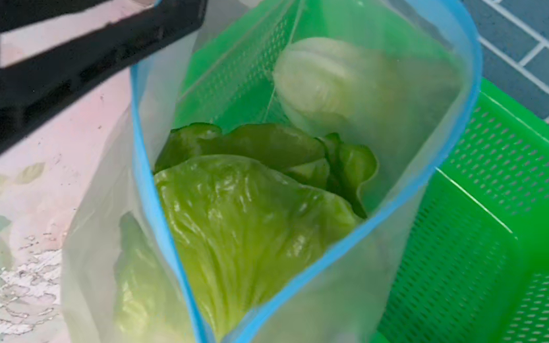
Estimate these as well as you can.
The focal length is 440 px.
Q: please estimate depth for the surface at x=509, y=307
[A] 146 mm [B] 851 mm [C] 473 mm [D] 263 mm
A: [C] 473 mm
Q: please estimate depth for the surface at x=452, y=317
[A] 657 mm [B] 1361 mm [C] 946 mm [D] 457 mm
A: [D] 457 mm
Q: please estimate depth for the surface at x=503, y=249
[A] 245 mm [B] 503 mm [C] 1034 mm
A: [B] 503 mm
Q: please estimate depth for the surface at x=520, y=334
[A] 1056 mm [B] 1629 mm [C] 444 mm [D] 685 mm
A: [C] 444 mm
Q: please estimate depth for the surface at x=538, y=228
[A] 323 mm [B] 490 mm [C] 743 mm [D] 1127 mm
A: [B] 490 mm
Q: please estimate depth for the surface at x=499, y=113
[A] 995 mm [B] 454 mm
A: [B] 454 mm
